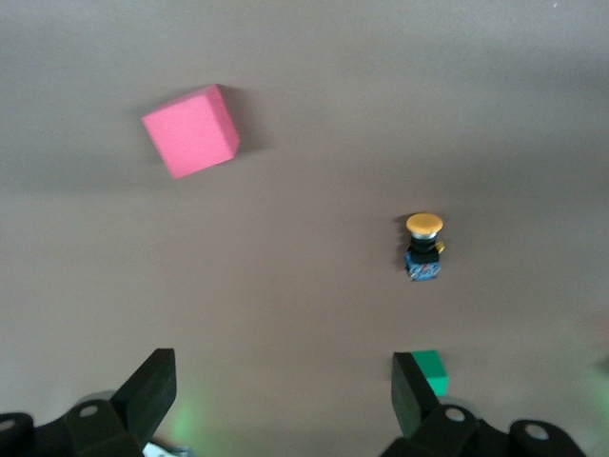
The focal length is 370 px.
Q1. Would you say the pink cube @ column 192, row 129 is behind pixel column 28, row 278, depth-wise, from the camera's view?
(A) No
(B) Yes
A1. (A)

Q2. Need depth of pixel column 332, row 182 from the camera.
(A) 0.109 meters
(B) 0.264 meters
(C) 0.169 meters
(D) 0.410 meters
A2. (D)

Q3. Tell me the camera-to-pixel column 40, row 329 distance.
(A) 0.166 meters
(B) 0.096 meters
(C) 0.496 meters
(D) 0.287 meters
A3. (C)

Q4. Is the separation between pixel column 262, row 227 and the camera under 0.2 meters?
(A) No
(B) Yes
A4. (A)

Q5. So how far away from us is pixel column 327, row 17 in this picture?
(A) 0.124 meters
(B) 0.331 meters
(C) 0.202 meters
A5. (B)

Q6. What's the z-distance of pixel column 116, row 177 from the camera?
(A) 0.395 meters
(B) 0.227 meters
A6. (A)

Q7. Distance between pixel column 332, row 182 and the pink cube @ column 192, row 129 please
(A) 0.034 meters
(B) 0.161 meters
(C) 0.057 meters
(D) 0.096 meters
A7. (B)

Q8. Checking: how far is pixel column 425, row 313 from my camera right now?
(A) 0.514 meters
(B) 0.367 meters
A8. (A)

